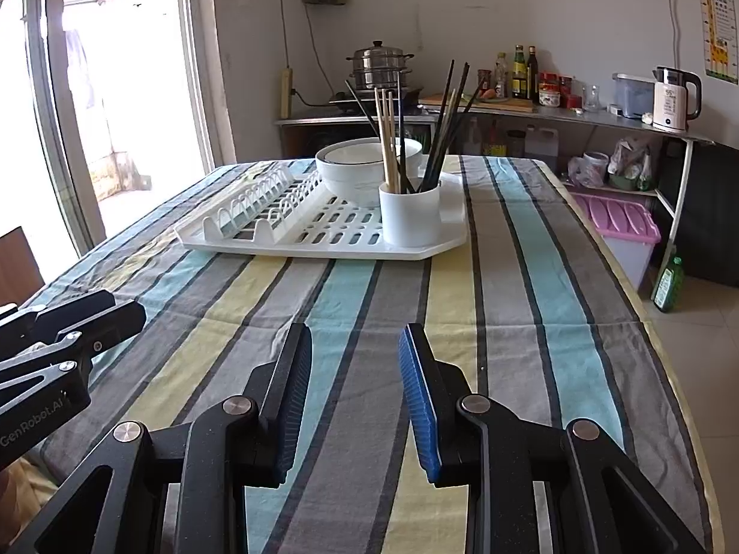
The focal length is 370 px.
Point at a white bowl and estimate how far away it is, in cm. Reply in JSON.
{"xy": [350, 168], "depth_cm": 46.9}
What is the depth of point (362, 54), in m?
1.46
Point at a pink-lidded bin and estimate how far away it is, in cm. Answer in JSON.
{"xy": [626, 225], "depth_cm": 116.5}
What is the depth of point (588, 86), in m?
1.25
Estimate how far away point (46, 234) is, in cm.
88.7
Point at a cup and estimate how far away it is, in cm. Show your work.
Pixel: (409, 217)
Edge pixels: (381, 216), (440, 216)
Apparent span = 440 - 381 = 59 px
Real span ≈ 6.4 cm
Distance = focal length · real span / apparent span = 370 · 6.4 / 59 = 40.1 cm
